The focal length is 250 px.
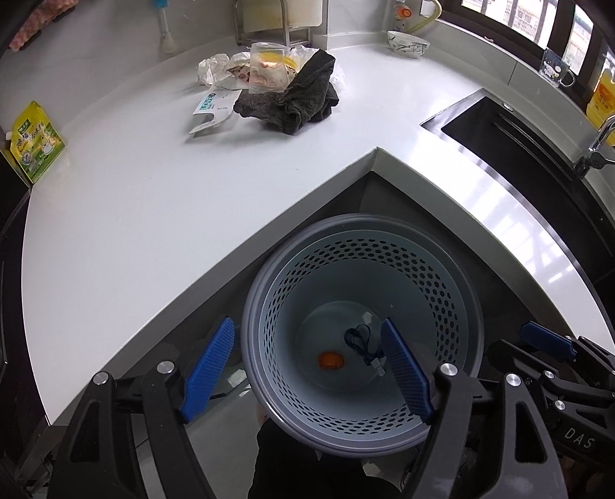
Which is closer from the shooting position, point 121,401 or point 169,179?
point 121,401

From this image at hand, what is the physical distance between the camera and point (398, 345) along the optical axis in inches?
3.58

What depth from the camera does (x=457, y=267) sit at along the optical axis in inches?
9.76

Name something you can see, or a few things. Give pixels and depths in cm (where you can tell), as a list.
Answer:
- orange peel [330, 360]: 42.0 cm
- grey perforated bin [363, 220]: 27.3 cm
- blue strap [359, 337]: 45.5 cm
- yellow-green pouch [36, 144]
- dark cloth [303, 104]: 23.2 cm
- black sink [507, 148]

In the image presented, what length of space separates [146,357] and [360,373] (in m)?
0.378

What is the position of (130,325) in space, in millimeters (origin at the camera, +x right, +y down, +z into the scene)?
(-142, 60, 151)

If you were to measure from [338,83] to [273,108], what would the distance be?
12.0cm

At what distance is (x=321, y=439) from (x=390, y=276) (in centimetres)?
25.5

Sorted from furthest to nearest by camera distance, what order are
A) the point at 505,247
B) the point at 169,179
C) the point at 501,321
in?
the point at 501,321, the point at 169,179, the point at 505,247

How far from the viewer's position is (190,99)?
32.0cm

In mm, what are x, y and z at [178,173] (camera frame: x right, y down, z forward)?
(-138, -83, 227)

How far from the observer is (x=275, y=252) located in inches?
9.98

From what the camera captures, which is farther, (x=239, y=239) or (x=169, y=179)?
(x=169, y=179)

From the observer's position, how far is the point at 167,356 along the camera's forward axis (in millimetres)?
220

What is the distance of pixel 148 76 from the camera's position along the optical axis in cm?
39.9

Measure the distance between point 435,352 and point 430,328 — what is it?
3.9 centimetres

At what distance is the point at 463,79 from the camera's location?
421 mm

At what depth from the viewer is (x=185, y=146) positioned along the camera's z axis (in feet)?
0.823
